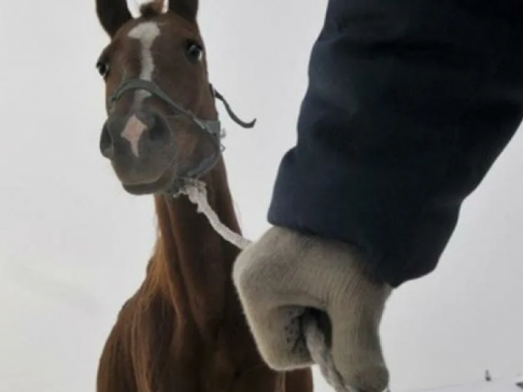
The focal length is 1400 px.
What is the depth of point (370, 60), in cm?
201.5
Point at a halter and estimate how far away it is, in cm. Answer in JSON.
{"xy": [199, 122], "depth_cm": 380.1}
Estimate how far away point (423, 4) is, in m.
2.012
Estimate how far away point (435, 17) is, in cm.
201.3
